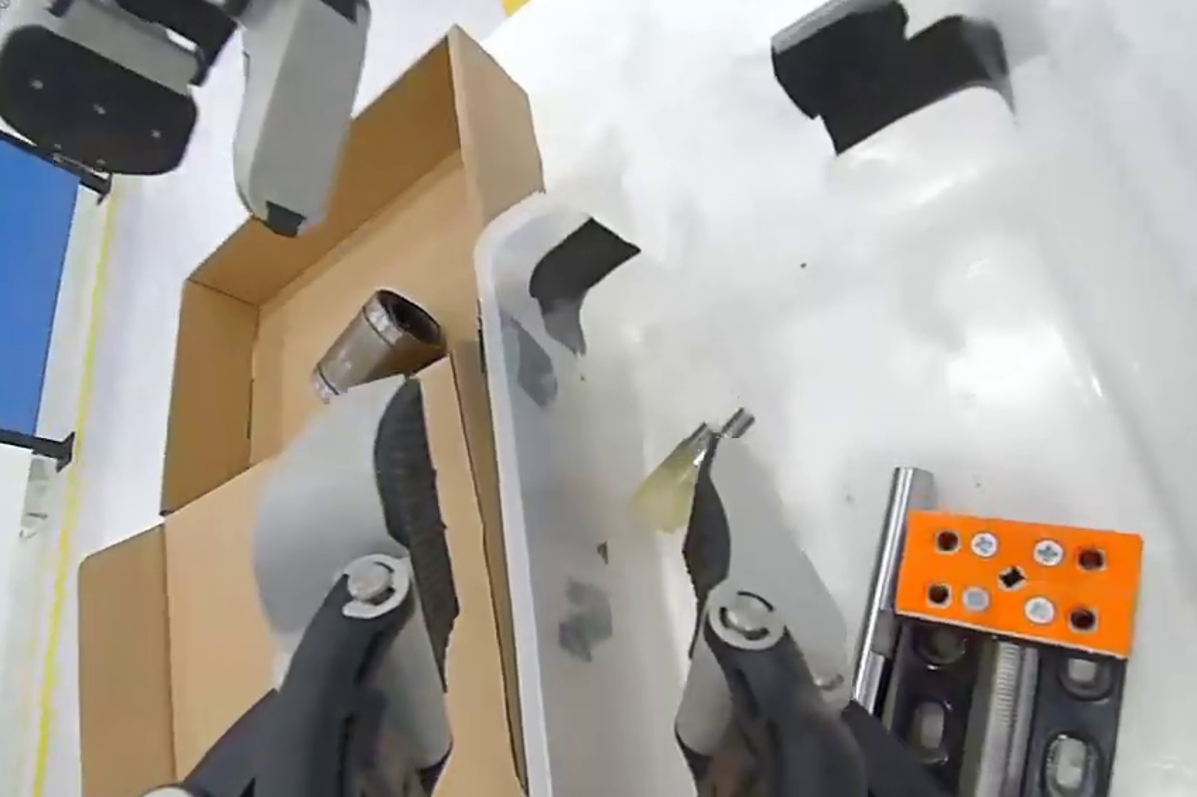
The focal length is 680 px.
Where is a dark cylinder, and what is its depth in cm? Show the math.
Position in the image: (376, 344)
Edge pixels: (326, 352), (436, 320)
Size in pixels = sqrt((436 - 326)^2 + (352 - 320)^2) = 115 px
True size ≈ 6.9 cm
Distance = focal length * true size / size in pixels = 680 * 6.9 / 115 = 40.8 cm
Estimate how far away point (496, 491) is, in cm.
24.6
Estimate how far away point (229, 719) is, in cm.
39.0
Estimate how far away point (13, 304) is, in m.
2.780
